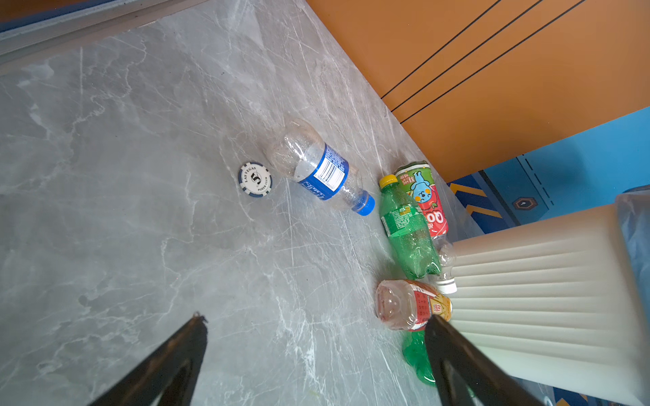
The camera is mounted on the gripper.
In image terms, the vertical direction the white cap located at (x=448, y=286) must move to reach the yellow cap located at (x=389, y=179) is up.
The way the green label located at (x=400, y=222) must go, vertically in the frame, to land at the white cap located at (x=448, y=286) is down.
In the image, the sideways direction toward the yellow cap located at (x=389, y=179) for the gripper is right.
